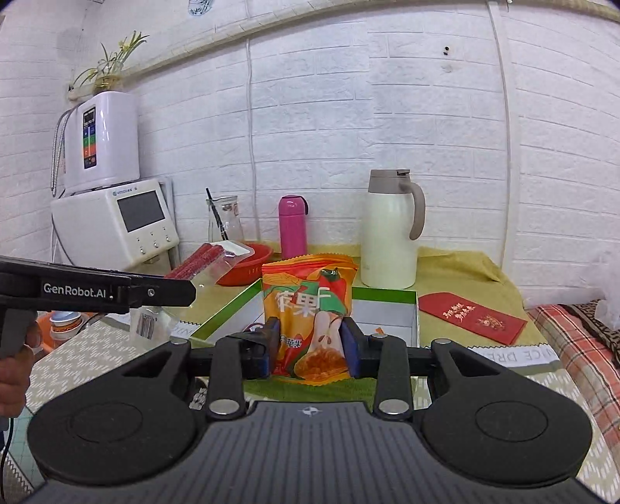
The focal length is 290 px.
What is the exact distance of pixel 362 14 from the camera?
21.67 inches

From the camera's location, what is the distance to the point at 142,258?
0.69 metres

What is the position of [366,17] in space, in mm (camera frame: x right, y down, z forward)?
(143, -603, 551)

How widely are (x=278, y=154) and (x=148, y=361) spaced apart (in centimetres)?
71.0

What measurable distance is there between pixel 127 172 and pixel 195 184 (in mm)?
222

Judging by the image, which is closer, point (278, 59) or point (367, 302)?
point (367, 302)

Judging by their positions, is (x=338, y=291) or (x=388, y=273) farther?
(x=388, y=273)

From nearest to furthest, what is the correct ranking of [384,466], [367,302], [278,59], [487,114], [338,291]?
[384,466] → [338,291] → [367,302] → [487,114] → [278,59]

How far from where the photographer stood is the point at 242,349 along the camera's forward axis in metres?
0.09

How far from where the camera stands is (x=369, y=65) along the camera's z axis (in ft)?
1.96

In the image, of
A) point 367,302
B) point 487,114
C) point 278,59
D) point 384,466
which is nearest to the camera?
point 384,466

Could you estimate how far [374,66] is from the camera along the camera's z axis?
0.59 m

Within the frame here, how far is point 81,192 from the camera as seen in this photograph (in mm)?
671

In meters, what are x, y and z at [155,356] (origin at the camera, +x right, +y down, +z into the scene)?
(-0.049, 0.033, 0.078)

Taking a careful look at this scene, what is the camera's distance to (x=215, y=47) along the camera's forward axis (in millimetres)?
664

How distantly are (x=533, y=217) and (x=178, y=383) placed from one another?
2.672ft

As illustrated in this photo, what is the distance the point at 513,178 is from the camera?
1.884 feet

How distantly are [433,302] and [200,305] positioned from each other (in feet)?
1.57

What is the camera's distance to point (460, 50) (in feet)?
1.71

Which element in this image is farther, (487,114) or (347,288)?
(487,114)

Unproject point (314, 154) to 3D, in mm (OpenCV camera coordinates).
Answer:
(9, -244, 699)

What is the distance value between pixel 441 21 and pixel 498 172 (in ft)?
1.38

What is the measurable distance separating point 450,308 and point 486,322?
0.266 ft
